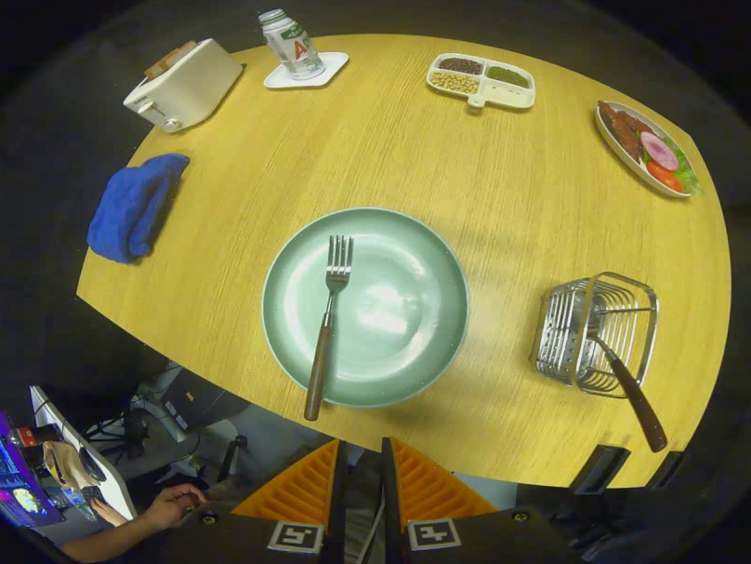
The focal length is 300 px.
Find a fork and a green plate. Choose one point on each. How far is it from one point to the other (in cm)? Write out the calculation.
Fork: at (340, 243), depth ≈ 32.1 cm
Green plate: at (399, 322), depth ≈ 31.1 cm
Offset in the image plane ≈ 11.6 cm
Depth offset = 32.1 - 31.1 = 1.0 cm
Distance = sqrt(offset in the image plane^2 + depth offset^2) = sqrt(11.6^2 + 1.0^2) = 11.6 cm
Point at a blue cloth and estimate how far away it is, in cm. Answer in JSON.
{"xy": [122, 235], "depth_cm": 33.1}
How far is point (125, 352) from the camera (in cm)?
115.0
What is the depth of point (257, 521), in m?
0.068
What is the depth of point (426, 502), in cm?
8.5
